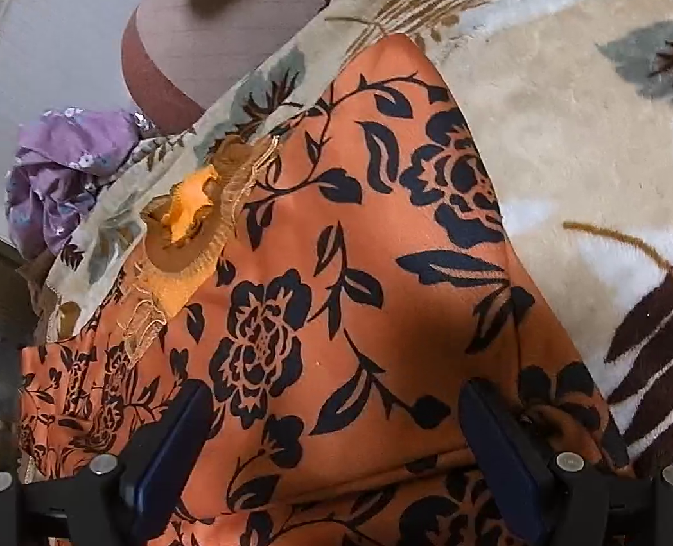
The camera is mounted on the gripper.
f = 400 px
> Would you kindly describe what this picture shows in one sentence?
Two dark gripper jaws reach toward an orange fabric with black flowers and leaves, lying on a cream leaf-patterned blanket with a purple cloth nearby.
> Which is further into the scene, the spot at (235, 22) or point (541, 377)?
spot at (235, 22)
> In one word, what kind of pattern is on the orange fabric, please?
Floral
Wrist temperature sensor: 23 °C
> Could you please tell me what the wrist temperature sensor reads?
It reads 23 °C.
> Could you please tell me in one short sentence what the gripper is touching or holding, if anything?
The gripper's jaws are open and appear to be over or against an orange fabric with a dark floral print.
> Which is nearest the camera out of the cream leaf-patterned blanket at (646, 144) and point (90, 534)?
point (90, 534)
